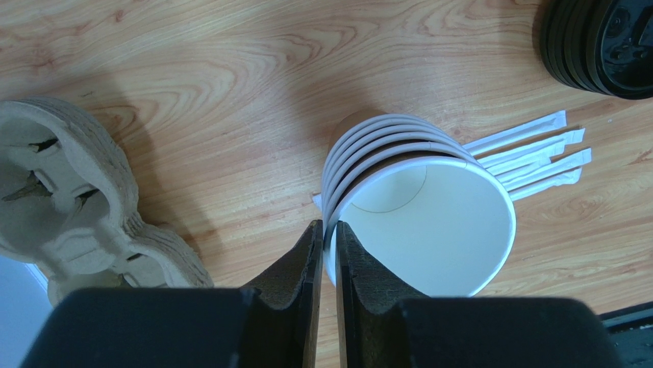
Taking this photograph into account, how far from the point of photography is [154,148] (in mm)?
281

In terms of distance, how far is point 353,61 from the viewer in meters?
0.266

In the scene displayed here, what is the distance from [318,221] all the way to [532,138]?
252 mm

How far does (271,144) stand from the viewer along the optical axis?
0.945 ft

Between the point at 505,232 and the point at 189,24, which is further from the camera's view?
the point at 189,24

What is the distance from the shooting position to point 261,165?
29.4 cm

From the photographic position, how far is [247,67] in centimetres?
26.2

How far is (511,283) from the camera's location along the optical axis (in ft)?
1.227

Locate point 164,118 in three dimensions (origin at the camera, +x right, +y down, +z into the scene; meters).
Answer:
(-0.138, -0.056, 0.272)

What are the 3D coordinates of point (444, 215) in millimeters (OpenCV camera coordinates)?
(65, 16, 190)

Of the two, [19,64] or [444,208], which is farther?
[19,64]

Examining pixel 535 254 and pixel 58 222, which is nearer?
pixel 58 222

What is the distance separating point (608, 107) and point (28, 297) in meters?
0.591

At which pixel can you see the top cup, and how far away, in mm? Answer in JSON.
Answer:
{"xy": [430, 230], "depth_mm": 194}

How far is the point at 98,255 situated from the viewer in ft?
0.789

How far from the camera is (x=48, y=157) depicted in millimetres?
250

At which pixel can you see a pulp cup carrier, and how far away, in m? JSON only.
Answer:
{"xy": [69, 207], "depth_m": 0.265}

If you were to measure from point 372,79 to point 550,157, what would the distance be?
0.190 m

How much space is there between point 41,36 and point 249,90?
0.501 ft
